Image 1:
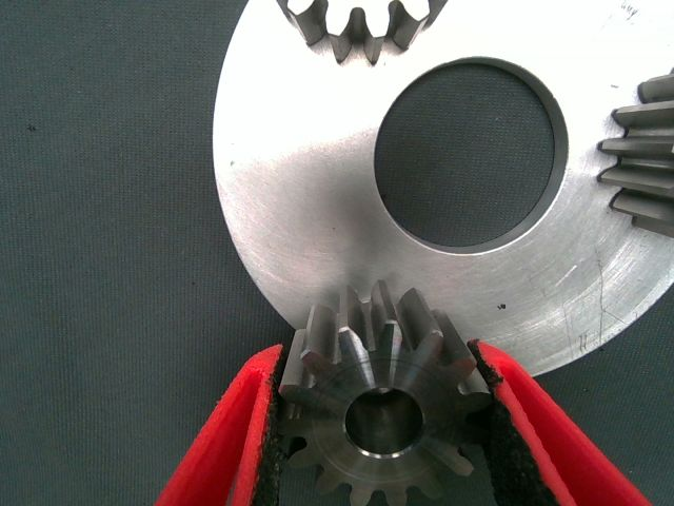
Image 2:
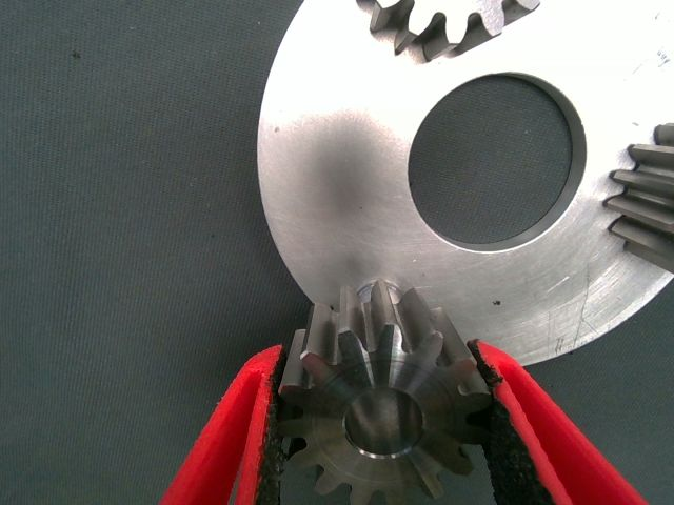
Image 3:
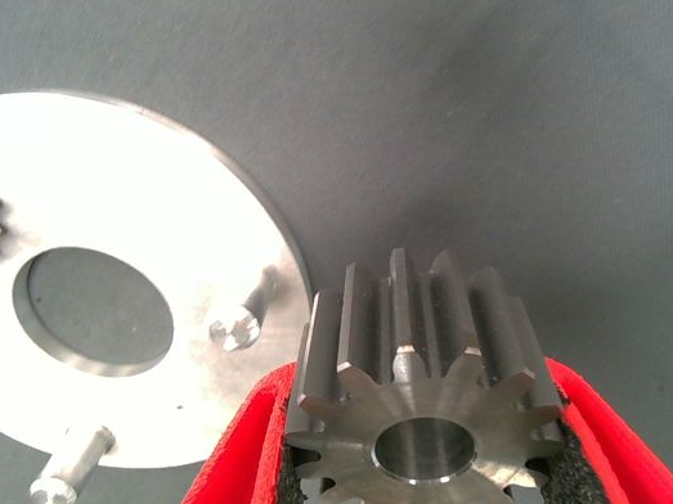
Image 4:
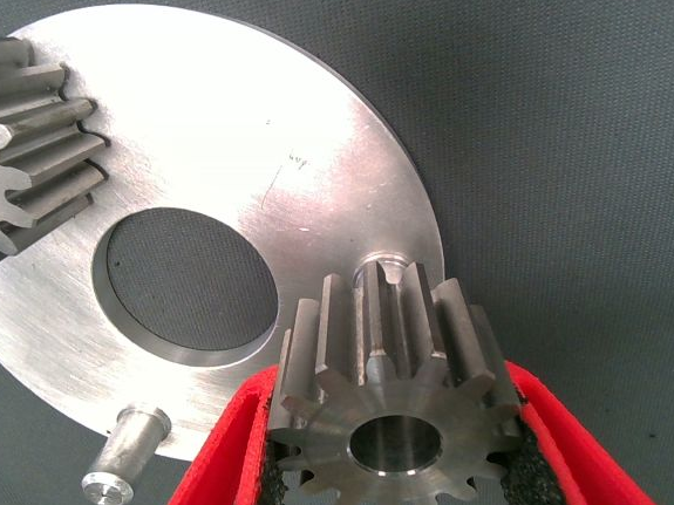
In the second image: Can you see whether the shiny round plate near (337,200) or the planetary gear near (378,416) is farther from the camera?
the shiny round plate

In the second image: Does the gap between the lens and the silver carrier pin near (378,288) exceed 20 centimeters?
no

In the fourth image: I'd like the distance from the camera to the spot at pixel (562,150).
9.8 centimeters

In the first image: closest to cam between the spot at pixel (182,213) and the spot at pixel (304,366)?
the spot at pixel (304,366)

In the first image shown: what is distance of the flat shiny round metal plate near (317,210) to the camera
10.6 centimeters

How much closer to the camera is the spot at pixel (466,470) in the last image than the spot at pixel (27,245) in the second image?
4.8 centimeters

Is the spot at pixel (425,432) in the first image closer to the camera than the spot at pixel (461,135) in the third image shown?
yes

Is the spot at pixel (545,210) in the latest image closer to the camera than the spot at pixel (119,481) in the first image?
yes

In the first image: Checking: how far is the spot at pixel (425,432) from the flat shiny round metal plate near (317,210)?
5.8 centimeters

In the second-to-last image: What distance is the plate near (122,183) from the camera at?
12.9 centimeters

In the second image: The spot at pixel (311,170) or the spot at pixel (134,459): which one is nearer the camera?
the spot at pixel (311,170)

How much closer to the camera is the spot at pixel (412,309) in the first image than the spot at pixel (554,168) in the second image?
2.7 centimeters

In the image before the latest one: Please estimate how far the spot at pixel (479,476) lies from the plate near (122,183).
10.7 centimeters

